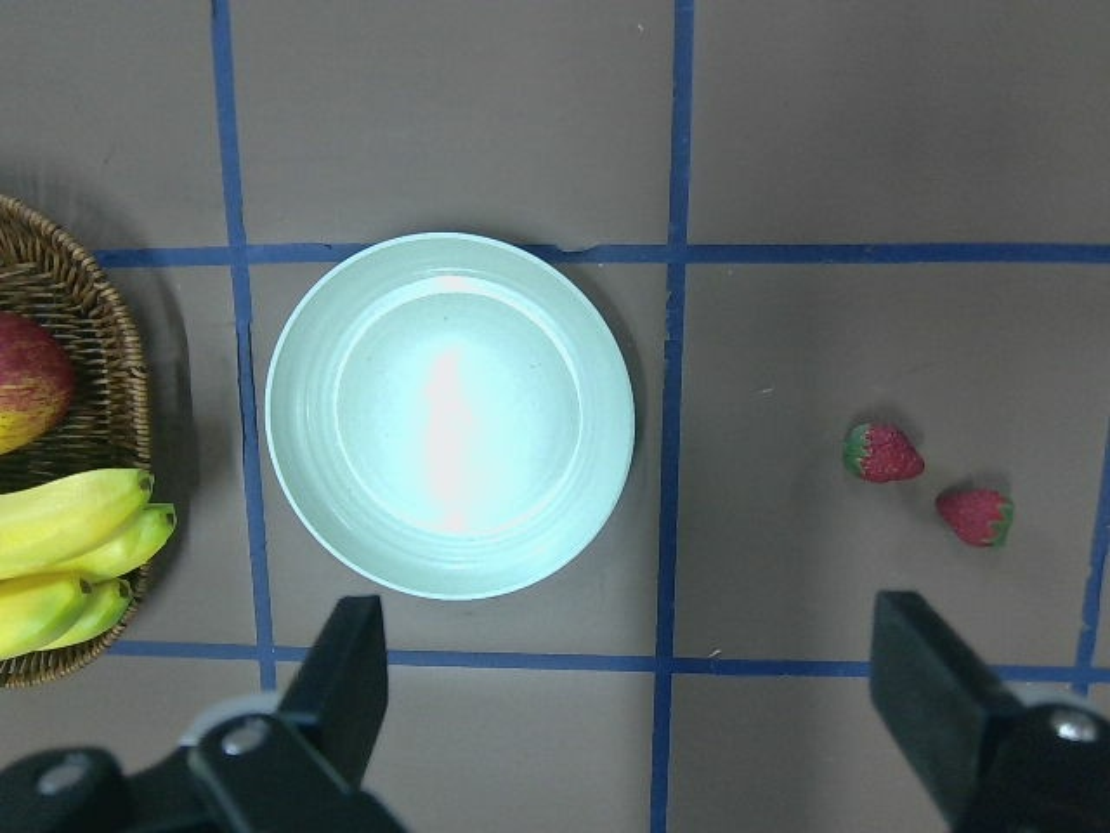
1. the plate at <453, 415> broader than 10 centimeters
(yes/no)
yes
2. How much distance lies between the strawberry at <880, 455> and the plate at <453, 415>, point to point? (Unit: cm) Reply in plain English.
Somewhere around 22.5 centimeters.
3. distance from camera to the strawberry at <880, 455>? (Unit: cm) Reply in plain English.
About 41.4 centimeters from the camera.
